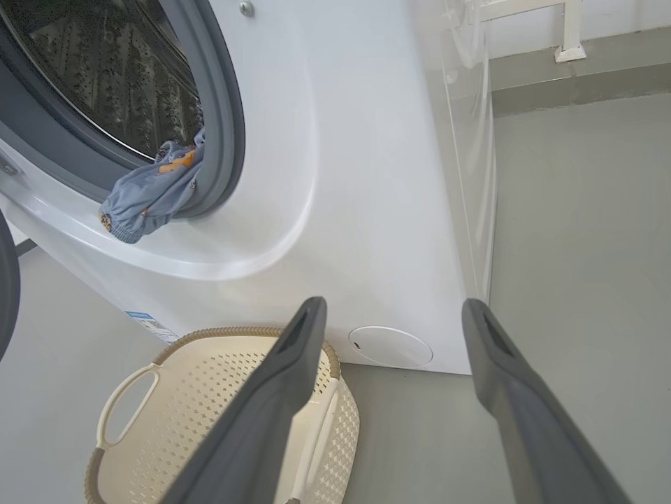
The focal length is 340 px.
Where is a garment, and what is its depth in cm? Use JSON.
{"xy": [149, 194], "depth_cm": 28.4}
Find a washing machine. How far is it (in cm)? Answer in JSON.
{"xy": [332, 89], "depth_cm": 19.7}
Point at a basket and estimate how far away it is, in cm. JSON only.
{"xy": [202, 368], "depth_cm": 47.8}
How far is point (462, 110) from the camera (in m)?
0.272
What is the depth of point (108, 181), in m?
0.366
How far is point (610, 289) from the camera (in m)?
0.461
